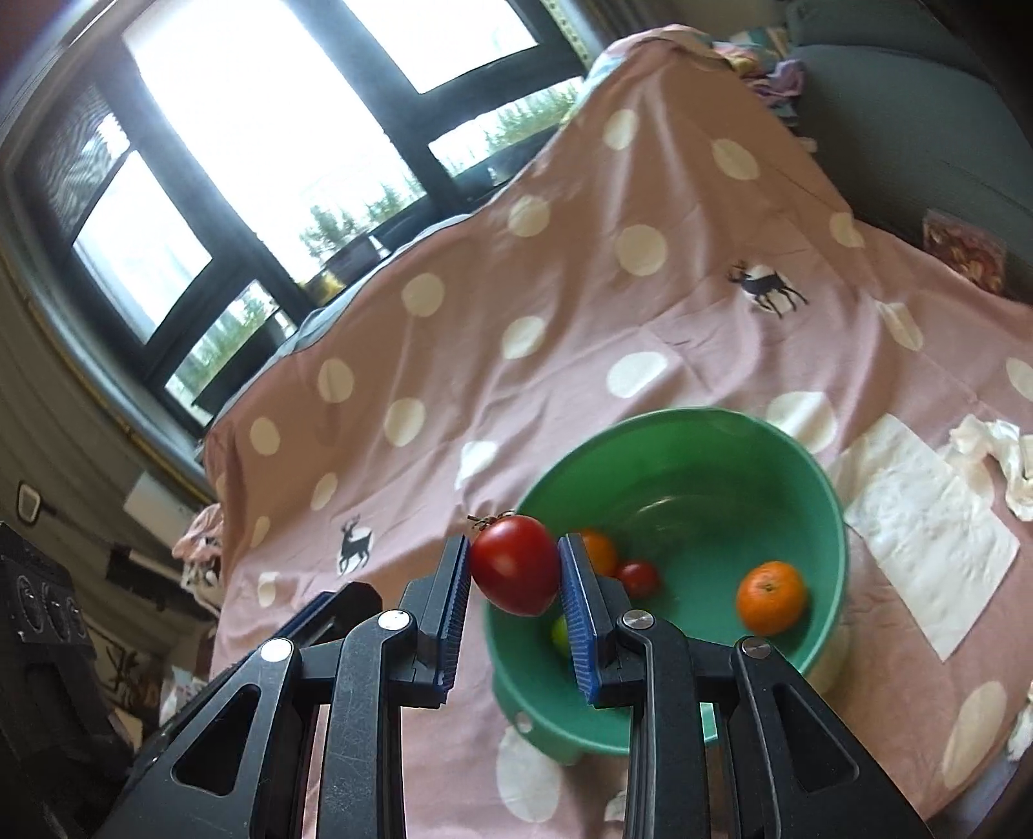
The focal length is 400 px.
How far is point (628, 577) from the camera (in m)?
0.241
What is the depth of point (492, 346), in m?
0.524
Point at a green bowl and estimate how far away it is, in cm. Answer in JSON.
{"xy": [708, 494], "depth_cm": 25.5}
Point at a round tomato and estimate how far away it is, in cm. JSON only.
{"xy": [514, 557], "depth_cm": 10.8}
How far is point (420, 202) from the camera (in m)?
1.051
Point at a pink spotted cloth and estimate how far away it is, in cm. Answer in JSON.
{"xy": [579, 304], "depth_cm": 49.1}
